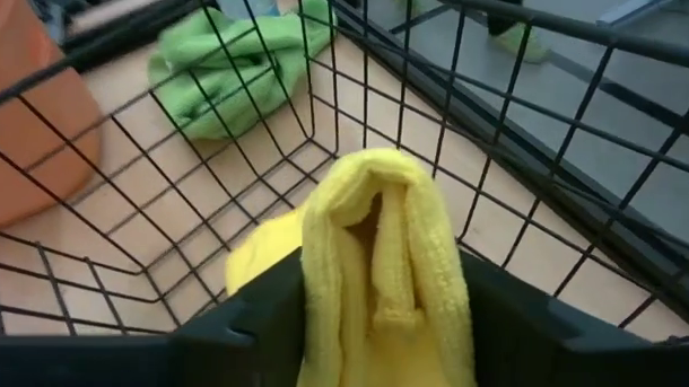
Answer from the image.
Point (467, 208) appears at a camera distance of 227 millimetres.
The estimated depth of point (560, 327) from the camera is 62 millimetres.
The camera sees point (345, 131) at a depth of 286 millimetres.
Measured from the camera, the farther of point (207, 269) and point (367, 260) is point (207, 269).
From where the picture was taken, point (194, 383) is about 38 millimetres away.
